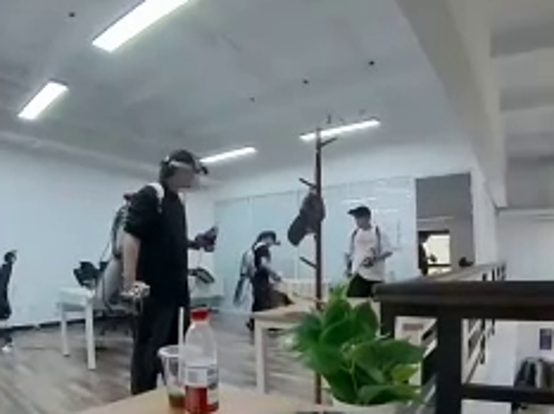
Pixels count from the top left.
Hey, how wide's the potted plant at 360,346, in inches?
around 4.6 inches
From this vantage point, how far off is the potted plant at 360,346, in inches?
around 20.0 inches
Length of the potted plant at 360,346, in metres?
around 0.204 metres
